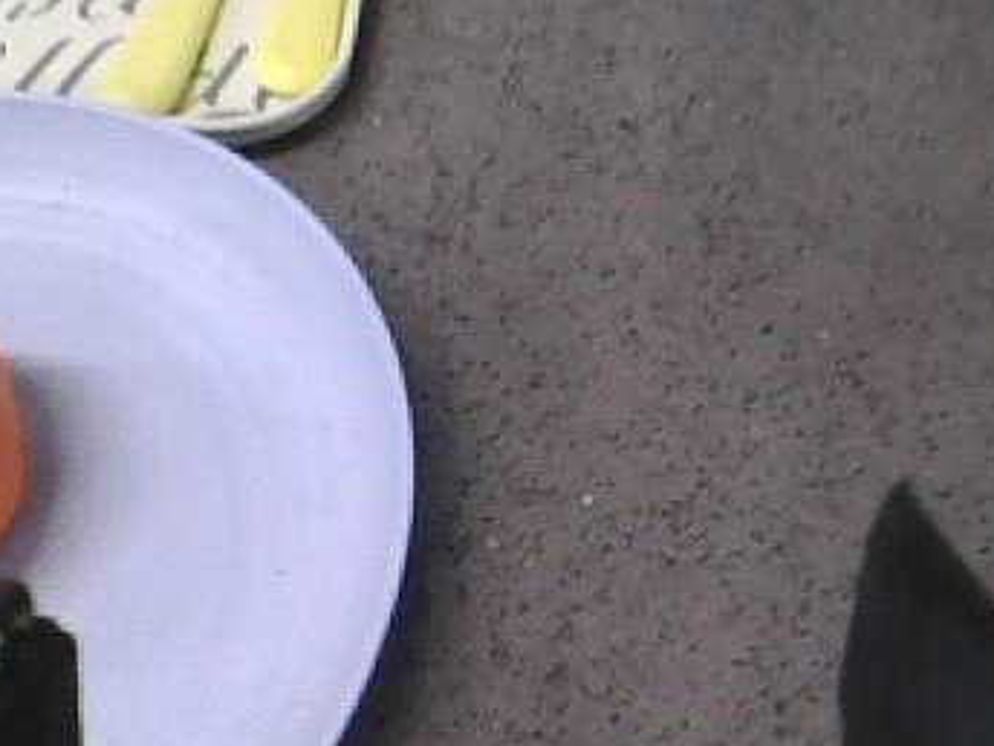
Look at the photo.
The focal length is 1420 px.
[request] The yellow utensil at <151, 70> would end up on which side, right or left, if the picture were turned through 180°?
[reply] Right
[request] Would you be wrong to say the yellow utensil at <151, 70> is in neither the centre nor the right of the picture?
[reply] No
